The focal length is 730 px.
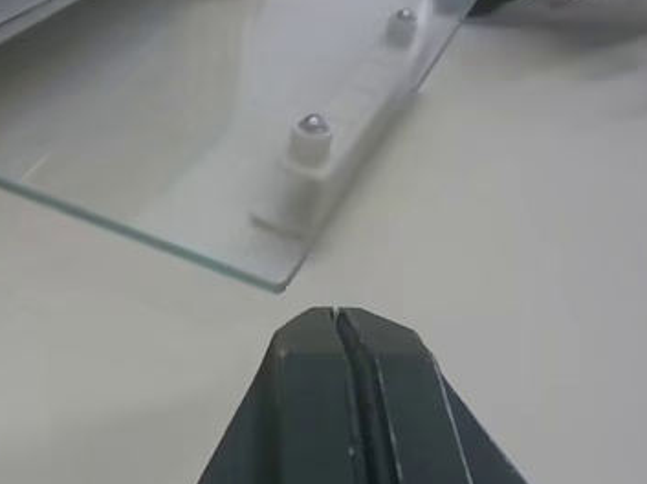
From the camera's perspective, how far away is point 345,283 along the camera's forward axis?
0.197m

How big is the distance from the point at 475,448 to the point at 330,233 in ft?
0.485

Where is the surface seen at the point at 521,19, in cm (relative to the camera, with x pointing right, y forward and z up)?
(9.2, 34.8, 10.4)

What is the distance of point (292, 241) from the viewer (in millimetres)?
208

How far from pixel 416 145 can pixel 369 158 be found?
0.065 feet

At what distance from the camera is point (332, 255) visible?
0.205 meters

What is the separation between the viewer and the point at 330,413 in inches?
2.69

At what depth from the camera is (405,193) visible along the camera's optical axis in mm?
231

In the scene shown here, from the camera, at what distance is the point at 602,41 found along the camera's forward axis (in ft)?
1.109

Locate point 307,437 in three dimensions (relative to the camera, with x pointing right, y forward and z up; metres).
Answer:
(-0.002, 0.065, -0.018)

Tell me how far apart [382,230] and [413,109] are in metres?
0.073

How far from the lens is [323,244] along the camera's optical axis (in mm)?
208

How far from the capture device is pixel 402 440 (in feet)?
0.217

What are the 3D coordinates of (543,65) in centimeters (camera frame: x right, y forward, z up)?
(9.3, 31.6, 7.5)

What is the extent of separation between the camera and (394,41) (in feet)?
1.032

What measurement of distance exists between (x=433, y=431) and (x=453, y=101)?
228mm
